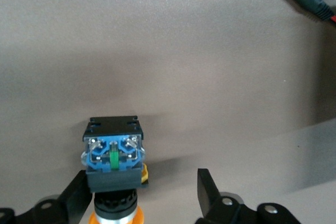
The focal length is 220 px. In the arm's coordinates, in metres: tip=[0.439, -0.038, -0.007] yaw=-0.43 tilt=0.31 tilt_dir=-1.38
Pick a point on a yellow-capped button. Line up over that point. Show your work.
Yellow-capped button: pixel (113, 151)
Where the gripper would land: (144, 172)
Gap right in the picture ≈ -0.021 m
Gap up in the picture ≈ 0.040 m
Picture right, in the arm's axes = (cos(yaw), sin(yaw)) = (cos(-0.43), sin(-0.43)) = (0.909, -0.417)
Picture up, in the arm's axes = (-sin(yaw), cos(yaw)) = (0.417, 0.909)
Move = gap right × picture right + gap up × picture up = -0.021 × (0.909, -0.417) + 0.040 × (0.417, 0.909) = (-0.002, 0.045) m
Goal = tip + move = (0.439, -0.038) + (-0.002, 0.045) = (0.437, 0.007) m
Distance to move = √((-0.002)² + 0.045²) = 0.045 m
Lined up to begin with (within 0.02 m)? 0.045 ≥ 0.02, so no
